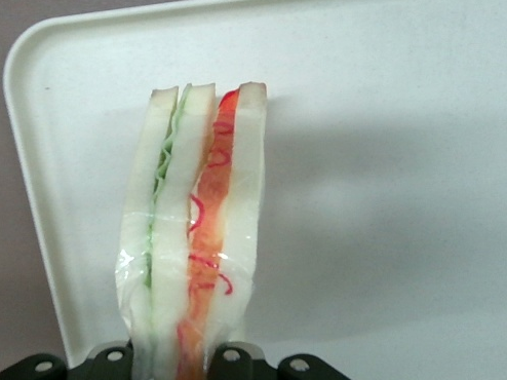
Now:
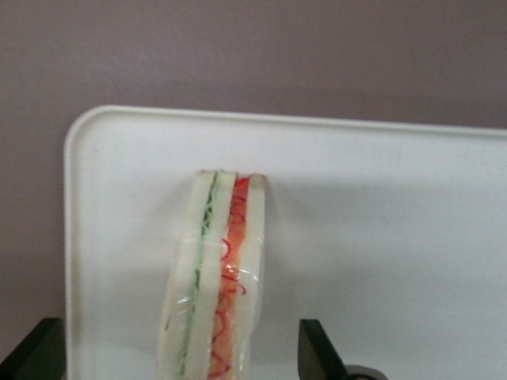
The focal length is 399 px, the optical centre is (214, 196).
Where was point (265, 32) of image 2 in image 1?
out of view
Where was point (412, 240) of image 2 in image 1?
[493, 139]
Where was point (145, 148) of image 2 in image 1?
[110, 73]
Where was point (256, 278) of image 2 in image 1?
moved
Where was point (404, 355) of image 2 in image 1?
[496, 294]
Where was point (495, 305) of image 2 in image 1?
out of view
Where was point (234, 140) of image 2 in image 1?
[227, 39]
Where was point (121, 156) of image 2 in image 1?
[81, 90]
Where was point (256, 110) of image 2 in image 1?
out of view
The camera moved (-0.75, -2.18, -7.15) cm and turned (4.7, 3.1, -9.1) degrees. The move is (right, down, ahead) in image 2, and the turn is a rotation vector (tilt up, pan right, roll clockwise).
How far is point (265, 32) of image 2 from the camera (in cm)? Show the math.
Match in image 1: out of view, so can't triangulate
Depth by eye ≈ 26.5 cm
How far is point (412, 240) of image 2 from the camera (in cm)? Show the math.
Match in image 1: (493, 139)
Lens distortion: small
Without the rotation = (493, 139) rotated by (-4.7, -3.1, 9.1) degrees = (464, 215)
Disparity in x = 464 - 412 = 52 px
Pixels from centre = 464 - 214 = 250 px
Depth = (focal length × move right - pixels from centre × move ahead) / disparity = (399 × (-0.75) - 250 × (-7.15)) / 52 = (-299.25 - (-1787.5)) / 52 = 1488.25 / 52 = 28.6 cm
